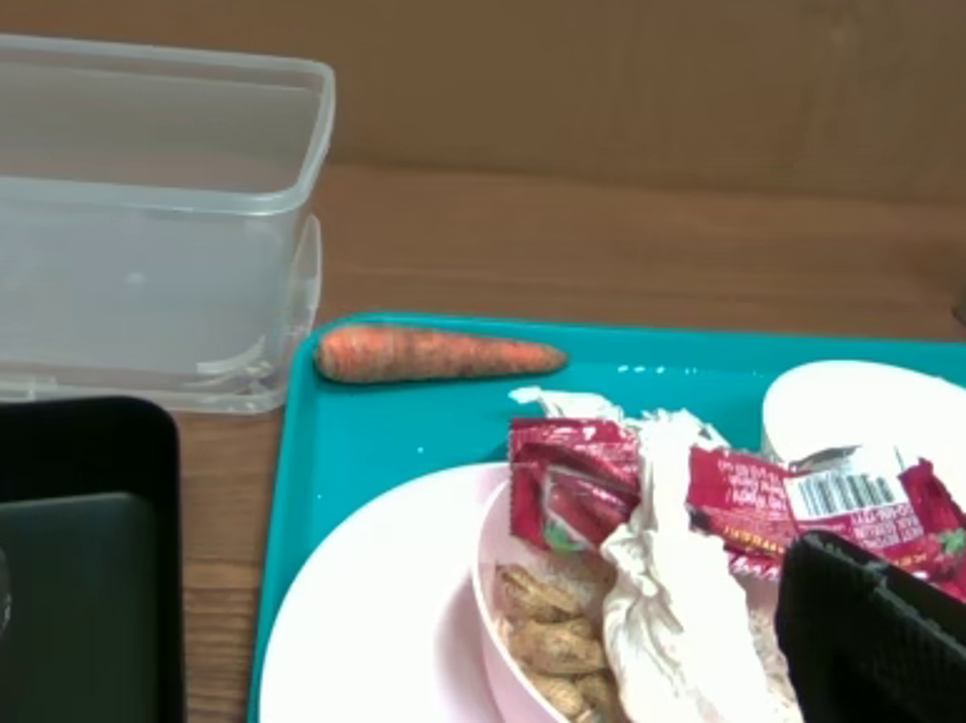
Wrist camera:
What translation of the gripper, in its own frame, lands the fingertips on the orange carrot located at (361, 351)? 0.015 m left, 0.121 m down, 0.245 m forward
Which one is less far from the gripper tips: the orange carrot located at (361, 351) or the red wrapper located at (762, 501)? red wrapper
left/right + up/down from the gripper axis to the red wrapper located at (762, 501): 0.119 m right, 0.108 m down
